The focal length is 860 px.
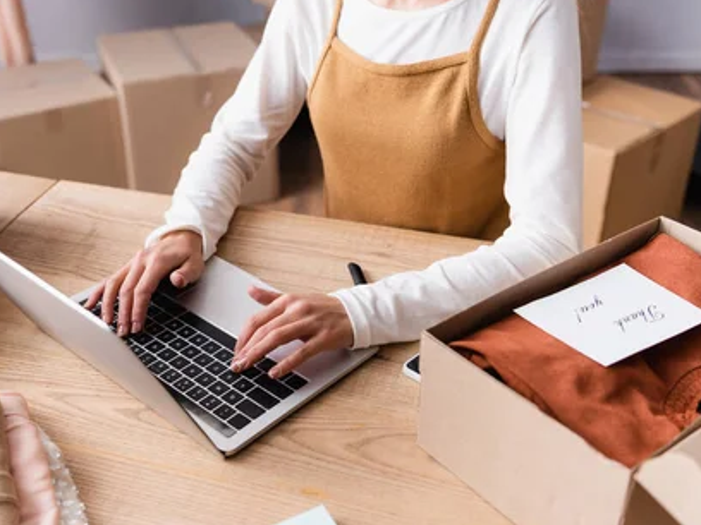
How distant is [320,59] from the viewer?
1213 mm

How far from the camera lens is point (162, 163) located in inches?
96.8

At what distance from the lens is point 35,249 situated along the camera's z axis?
1.04 metres

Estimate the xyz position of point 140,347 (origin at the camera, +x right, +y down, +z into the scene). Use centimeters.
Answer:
(-21, 9, 86)

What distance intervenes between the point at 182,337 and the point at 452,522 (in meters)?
0.35

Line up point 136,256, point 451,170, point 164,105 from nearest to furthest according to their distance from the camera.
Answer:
point 136,256 → point 451,170 → point 164,105

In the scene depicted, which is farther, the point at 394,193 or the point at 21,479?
the point at 394,193

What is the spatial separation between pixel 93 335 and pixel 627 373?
413mm

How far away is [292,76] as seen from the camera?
4.11ft

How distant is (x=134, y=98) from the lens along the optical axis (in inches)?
91.8

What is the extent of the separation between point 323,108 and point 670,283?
614 mm

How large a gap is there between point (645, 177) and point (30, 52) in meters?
1.83

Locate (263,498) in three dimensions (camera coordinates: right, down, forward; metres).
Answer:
(-0.07, 0.19, 0.69)

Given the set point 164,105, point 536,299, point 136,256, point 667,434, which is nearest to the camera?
point 667,434

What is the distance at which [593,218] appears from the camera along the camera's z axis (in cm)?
217

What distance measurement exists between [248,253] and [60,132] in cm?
144

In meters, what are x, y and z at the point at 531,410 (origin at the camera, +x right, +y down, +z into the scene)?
(0.12, 0.10, 0.60)

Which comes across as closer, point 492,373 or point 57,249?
point 492,373

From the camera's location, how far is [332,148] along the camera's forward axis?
1.28 metres

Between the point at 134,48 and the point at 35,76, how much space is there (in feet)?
0.98

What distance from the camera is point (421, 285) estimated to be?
92 centimetres

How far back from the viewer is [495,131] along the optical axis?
1154 mm
